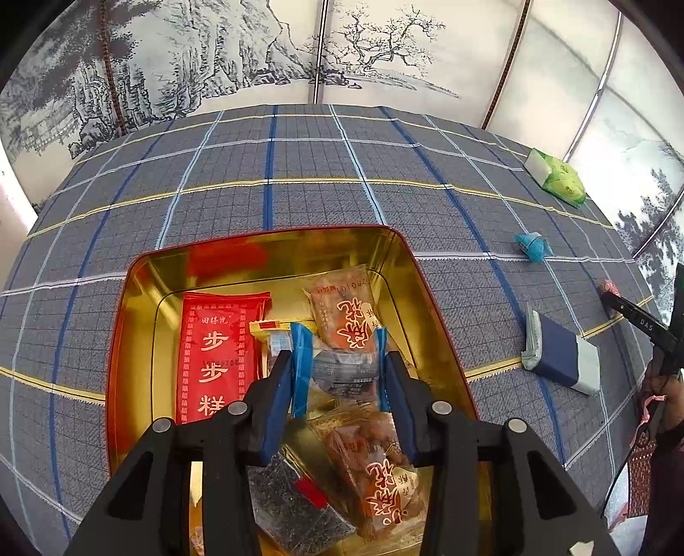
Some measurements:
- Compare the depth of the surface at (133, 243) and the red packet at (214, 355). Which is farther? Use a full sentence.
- As for the surface at (133, 243) and the red packet at (214, 355), the farther away is the surface at (133, 243).
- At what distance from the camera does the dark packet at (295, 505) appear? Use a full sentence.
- In camera coordinates, the dark packet at (295, 505) has a depth of 9.0 centimeters.
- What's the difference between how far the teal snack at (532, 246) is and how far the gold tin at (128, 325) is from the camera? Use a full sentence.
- Measured from the camera, the teal snack at (532, 246) sits behind the gold tin at (128, 325) by 11.1 centimeters.
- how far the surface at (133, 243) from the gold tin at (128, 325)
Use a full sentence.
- The actual distance between the surface at (133, 243) and the gold tin at (128, 325) is close to 12.6 centimeters.
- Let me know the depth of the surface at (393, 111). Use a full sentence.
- The picture puts the surface at (393, 111) at a depth of 43.2 centimeters.
